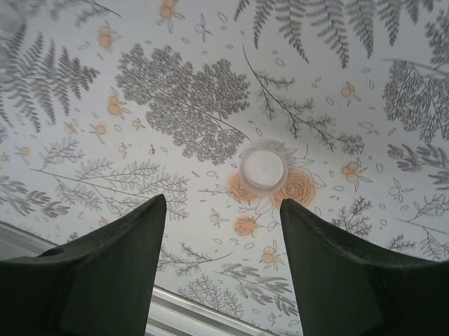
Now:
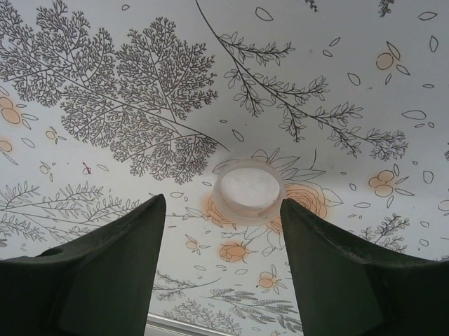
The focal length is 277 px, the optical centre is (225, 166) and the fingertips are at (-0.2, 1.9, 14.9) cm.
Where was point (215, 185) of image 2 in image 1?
[239, 167]
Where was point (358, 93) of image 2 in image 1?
[332, 109]
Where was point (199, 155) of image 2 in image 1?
[232, 144]
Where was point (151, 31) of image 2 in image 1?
[216, 66]
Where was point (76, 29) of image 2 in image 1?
[173, 61]
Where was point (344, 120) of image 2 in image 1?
[325, 125]
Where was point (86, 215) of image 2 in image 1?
[140, 188]
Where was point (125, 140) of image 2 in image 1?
[185, 130]
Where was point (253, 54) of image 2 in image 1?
[273, 82]
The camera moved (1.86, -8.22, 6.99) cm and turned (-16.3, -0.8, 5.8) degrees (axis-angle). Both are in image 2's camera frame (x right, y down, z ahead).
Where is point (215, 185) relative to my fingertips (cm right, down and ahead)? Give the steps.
Match in image 1: (239, 167)
Lens distortion: small
Corrected for the turn = (239, 167) rotated by (16.3, 0.8, -5.8) degrees = (239, 84)
Disparity in y = 84 - 185 = -101 px
Pixels from centre = 84 - 166 = -82 px
Depth = (focal length × move down - pixels from centre × move ahead) / disparity = (277 × (-8.22) - (-82) × 6.99) / (-101) = (-2276.94 - (-573.18)) / (-101) = -1703.76 / (-101) = 16.9 cm
Right of the camera = (x - centre x) × depth / focal length = (215 - 225) × 16.9 / 277 = -0.6 cm
Down from the camera = (y - centre y) × depth / focal length = (185 - 166) × 16.9 / 277 = 1.2 cm
From the fingertips = (right, down, depth) - fingertips = (-0.6, 1.2, 16.9) - (-0.2, 1.9, 14.9) = (-0.4, -0.7, 2.0) cm
Between the fingers? no
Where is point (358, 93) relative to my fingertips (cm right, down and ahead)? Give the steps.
Match in image 1: (332, 109)
Lens distortion: small
Corrected for the turn = (332, 109) rotated by (16.3, 0.8, -5.8) degrees = (338, 6)
Disparity in y = 6 - 93 = -87 px
Pixels from centre = 6 - 166 = -160 px
Depth = (focal length × move down - pixels from centre × move ahead) / disparity = (277 × (-8.22) - (-160) × 6.99) / (-87) = (-2276.94 - (-1118.4)) / (-87) = -1158.54 / (-87) = 13.3 cm
Right of the camera = (x - centre x) × depth / focal length = (358 - 225) × 13.3 / 277 = 6.4 cm
Down from the camera = (y - centre y) × depth / focal length = (93 - 166) × 13.3 / 277 = -3.5 cm
From the fingertips = (right, down, depth) - fingertips = (6.4, -3.5, 13.3) - (-0.2, 1.9, 14.9) = (6.6, -5.4, -1.6) cm
Between the fingers? no
